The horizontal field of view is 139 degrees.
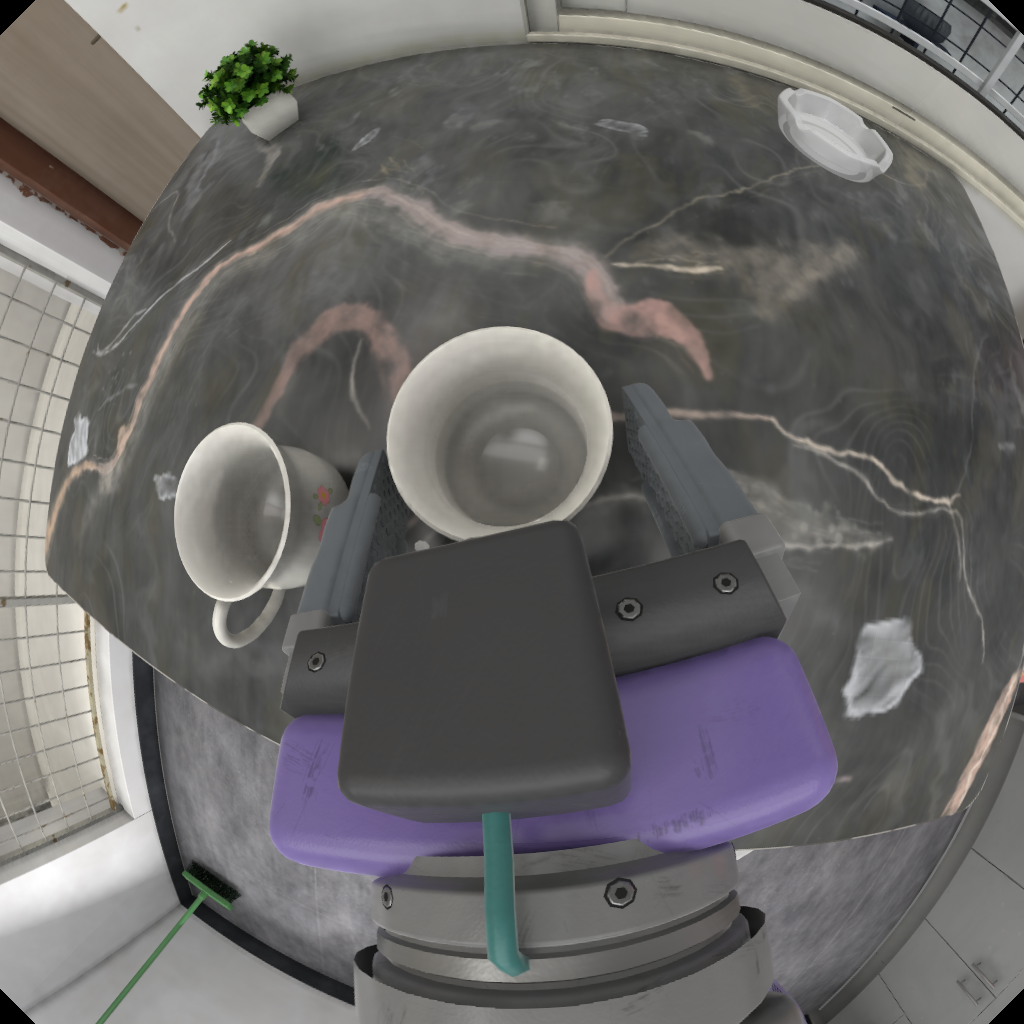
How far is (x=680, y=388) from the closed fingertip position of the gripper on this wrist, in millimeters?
90

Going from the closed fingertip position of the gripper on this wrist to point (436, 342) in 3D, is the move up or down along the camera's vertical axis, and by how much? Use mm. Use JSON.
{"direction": "up", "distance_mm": 61}

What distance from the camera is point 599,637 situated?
4.3 cm

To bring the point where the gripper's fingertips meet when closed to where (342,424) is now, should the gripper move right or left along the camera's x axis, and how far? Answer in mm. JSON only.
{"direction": "left", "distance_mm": 86}

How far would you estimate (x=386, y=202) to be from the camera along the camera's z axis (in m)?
0.214

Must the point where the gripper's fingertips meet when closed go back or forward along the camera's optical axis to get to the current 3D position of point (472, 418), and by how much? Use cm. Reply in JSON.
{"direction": "forward", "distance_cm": 2.2}

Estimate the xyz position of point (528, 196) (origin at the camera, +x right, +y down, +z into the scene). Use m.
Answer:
(0.010, -0.186, 0.200)

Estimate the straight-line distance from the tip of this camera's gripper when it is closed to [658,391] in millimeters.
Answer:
80

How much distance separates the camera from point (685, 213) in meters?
0.187

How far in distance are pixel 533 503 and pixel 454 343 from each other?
79mm

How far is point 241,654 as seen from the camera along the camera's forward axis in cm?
20.1

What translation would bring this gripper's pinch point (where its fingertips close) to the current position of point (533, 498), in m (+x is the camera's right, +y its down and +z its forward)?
(0.011, 0.019, 0.024)

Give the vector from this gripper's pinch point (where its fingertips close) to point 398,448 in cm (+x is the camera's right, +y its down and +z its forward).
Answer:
(-3.4, 0.5, -2.8)

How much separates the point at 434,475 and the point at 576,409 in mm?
58

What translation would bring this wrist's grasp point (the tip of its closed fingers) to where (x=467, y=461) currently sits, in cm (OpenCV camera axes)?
(-1.8, 0.3, 2.5)

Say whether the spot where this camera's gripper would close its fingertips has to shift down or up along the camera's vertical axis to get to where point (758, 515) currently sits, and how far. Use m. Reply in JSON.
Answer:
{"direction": "down", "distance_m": 0.025}

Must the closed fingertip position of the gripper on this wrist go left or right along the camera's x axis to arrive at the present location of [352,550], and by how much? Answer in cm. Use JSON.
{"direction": "left", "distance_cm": 4.4}

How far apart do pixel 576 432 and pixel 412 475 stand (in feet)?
0.243

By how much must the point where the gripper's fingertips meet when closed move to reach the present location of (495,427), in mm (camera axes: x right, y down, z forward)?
(-6, -13, 26)

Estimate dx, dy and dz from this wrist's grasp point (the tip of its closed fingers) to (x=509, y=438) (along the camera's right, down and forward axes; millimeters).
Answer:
(0, -8, 28)
